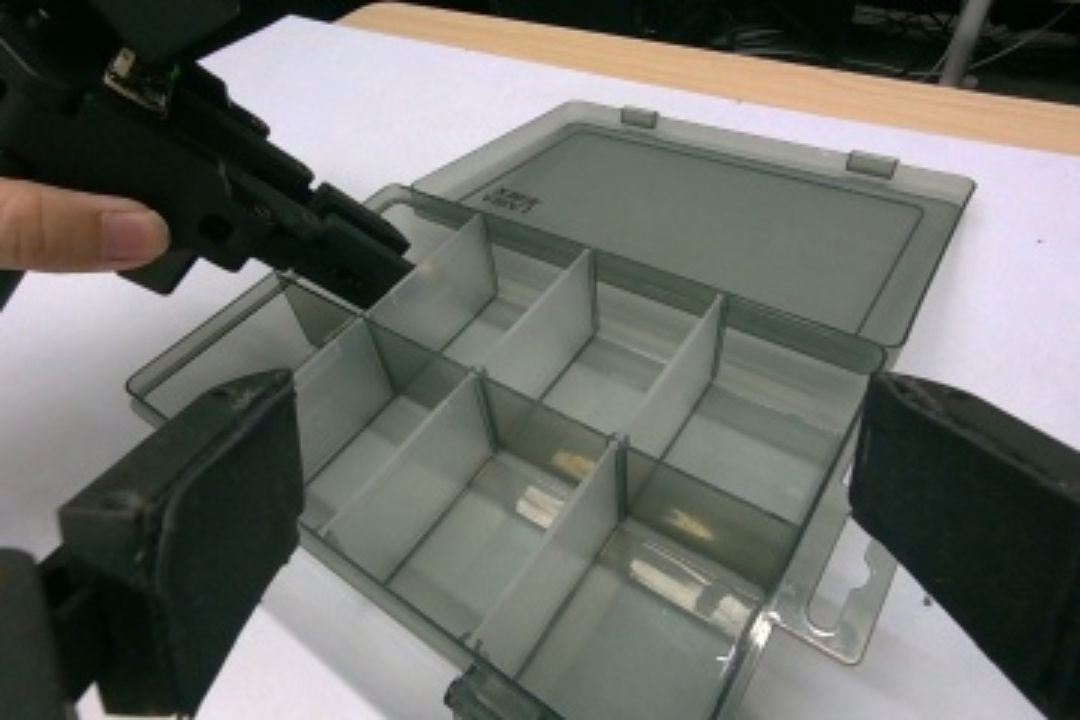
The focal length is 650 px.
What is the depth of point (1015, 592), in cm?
6.9
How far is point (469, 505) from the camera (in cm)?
20.7
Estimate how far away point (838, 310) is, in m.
0.243
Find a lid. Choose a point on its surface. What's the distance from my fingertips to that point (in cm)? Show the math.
Where the fingertips would meet: pixel (568, 408), depth ≈ 11.2 cm
Lid: pixel (799, 226), depth ≈ 27.8 cm
Forward = object depth − fingertip depth = 27.8 − 11.2 = 16.6 cm
Right of the fingertips ≈ 11.2 cm
Down from the fingertips ≈ -6.6 cm
Total distance = √(forward² + right² + down²) = √(16.6² + 11.2² + (-6.6)²) = 21.1 cm
